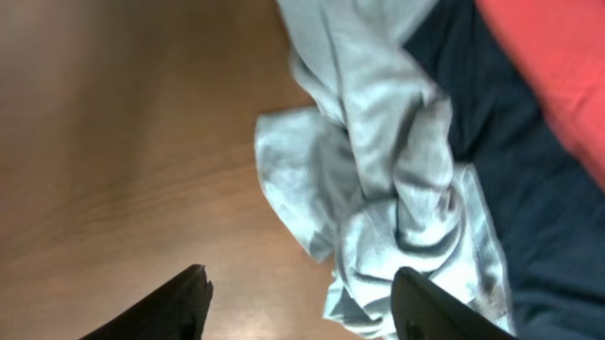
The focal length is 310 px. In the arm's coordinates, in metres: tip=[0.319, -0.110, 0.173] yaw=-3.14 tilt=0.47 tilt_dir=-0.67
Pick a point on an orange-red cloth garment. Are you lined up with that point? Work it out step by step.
Orange-red cloth garment: pixel (549, 31)
Going straight down, the gripper lands at: (361, 205)
Gap right in the picture ≈ 0.098 m
Gap up in the picture ≈ 0.103 m
Picture right, in the arm's axes = (cos(yaw), sin(yaw)) = (cos(-3.14), sin(-3.14)) = (-1.000, -0.002)
Picture up, in the arm's axes = (-sin(yaw), cos(yaw)) = (0.002, -1.000)
Move = gap right × picture right + gap up × picture up = 0.098 × (-1.000, -0.002) + 0.103 × (0.002, -1.000) = (-0.098, -0.103) m
New position = tip + move = (0.319, -0.110) + (-0.098, -0.103) = (0.221, -0.213) m
Length of the move = √((-0.098)² + (-0.103)²) = 0.142 m
Lined up (within 0.02 m)? 0.142 ≥ 0.02, so no
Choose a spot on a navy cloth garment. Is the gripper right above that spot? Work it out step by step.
Navy cloth garment: pixel (544, 198)
Going straight down, the gripper lands at: (361, 205)
Gap right in the picture ≈ 0.109 m
Gap up in the picture ≈ 0.002 m
Picture right, in the arm's axes = (cos(yaw), sin(yaw)) = (cos(-3.14), sin(-3.14)) = (-1.000, -0.002)
Picture up, in the arm's axes = (-sin(yaw), cos(yaw)) = (0.002, -1.000)
Move = gap right × picture right + gap up × picture up = 0.109 × (-1.000, -0.002) + 0.002 × (0.002, -1.000) = (-0.109, -0.002) m
New position = tip + move = (0.319, -0.110) + (-0.109, -0.002) = (0.210, -0.112) m
Length of the move = √((-0.109)² + (-0.002)²) = 0.109 m
Lined up (within 0.02 m)? 0.109 ≥ 0.02, so no
